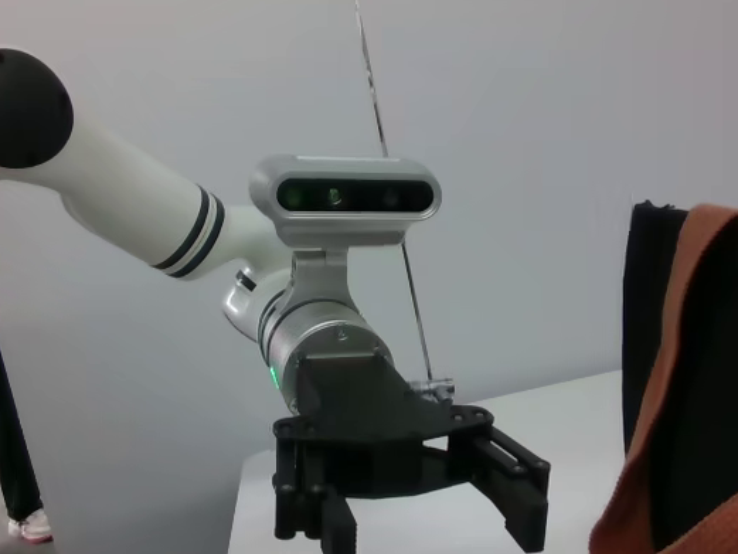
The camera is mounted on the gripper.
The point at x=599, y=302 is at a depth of 87 centimeters.
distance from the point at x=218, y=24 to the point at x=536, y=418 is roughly 47 centimeters
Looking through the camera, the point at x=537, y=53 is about 84 centimeters away.
